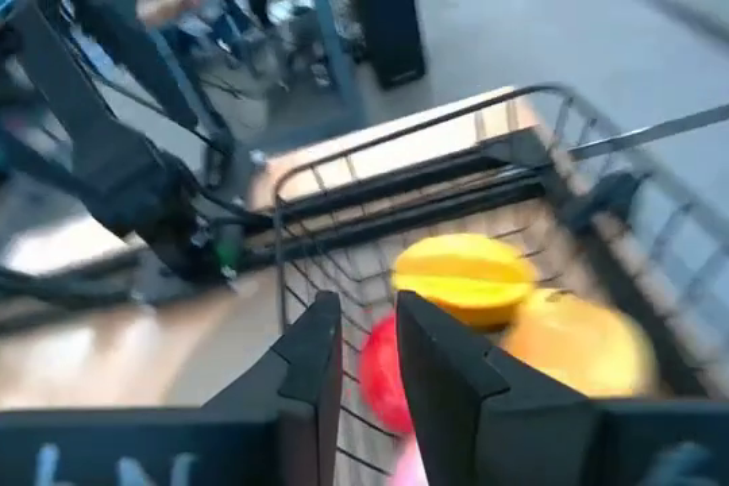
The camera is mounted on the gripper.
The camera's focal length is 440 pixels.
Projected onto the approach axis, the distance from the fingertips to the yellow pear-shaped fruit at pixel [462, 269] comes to 208 mm.
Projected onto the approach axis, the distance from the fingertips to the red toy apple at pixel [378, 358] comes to 148 mm.
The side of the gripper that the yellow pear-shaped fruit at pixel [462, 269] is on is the right.
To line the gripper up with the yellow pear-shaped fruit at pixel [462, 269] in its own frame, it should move 90 mm to the right and 79 mm down.
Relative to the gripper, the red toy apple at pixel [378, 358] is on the right.
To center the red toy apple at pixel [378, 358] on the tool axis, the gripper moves 22 mm to the right and 117 mm down.
